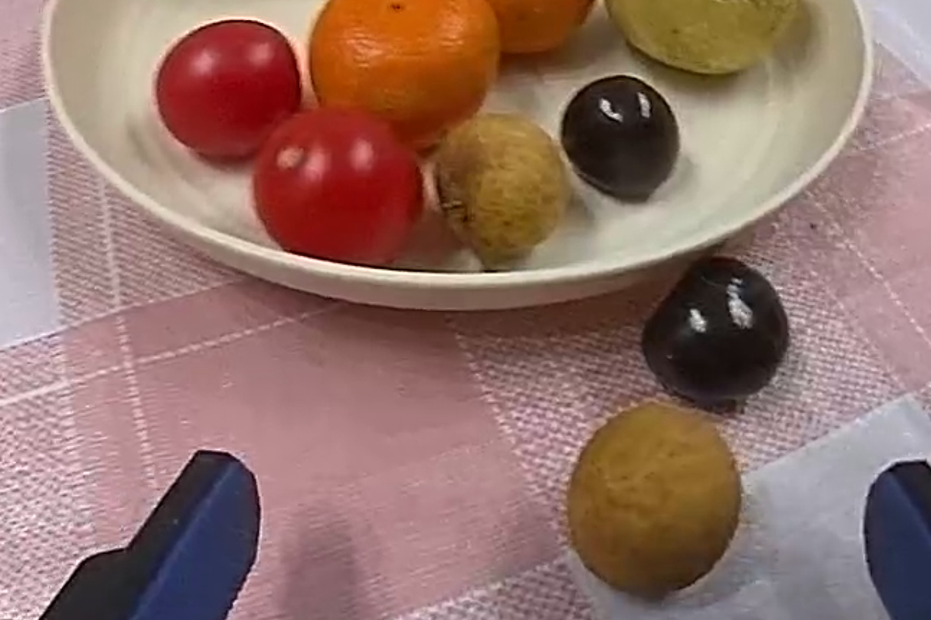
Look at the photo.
Is the 10 mm opening of the gripper wide enough for the small brown round fruit at (655, 481)?
A: No B: Yes
A
Which lateral direction should the small brown round fruit at (655, 481) be displaced in so that it is horizontally centred in the frame, the camera remaining stationary?
A: right B: left
B
